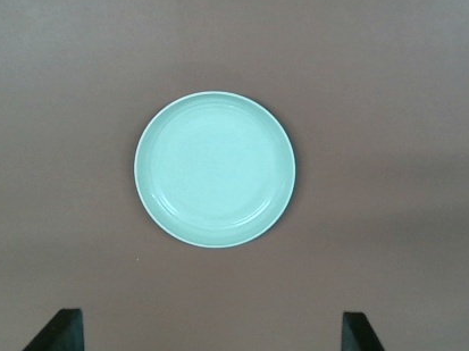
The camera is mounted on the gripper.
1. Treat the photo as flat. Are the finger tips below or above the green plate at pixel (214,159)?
below
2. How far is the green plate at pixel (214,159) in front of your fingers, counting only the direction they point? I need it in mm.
402 millimetres
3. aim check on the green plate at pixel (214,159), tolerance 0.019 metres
no
